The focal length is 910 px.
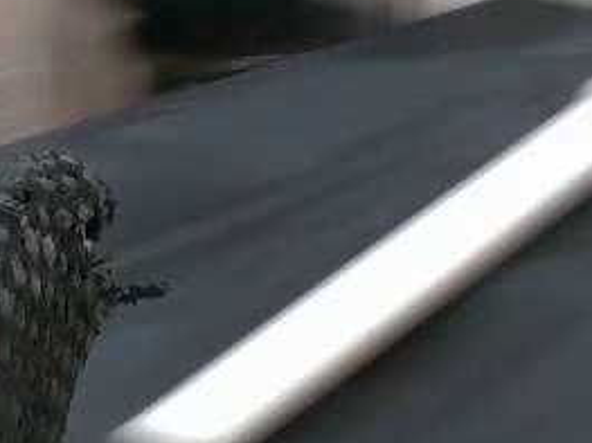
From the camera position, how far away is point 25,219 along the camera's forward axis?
0.077m

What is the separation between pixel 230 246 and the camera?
1.478 feet

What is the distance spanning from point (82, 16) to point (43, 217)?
34.60 inches

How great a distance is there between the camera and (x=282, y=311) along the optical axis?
395 millimetres

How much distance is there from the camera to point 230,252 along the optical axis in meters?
0.443

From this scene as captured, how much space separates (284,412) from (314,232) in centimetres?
14.6

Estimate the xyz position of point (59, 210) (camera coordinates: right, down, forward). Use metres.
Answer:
(-0.021, -0.001, 0.083)

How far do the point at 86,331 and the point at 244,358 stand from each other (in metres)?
0.247

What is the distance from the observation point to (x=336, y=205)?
0.483m

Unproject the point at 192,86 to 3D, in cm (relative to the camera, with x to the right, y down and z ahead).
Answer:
(-8.0, -10.6, 70.8)

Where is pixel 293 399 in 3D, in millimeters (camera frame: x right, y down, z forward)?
(-1, 63, 328)

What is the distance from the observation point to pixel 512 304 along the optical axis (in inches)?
15.79

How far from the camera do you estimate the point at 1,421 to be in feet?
0.227

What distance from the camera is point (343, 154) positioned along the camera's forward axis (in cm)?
54.7

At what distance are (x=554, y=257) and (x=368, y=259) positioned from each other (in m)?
0.102

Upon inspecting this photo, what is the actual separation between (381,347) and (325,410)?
1.42 inches

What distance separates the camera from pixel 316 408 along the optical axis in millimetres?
345
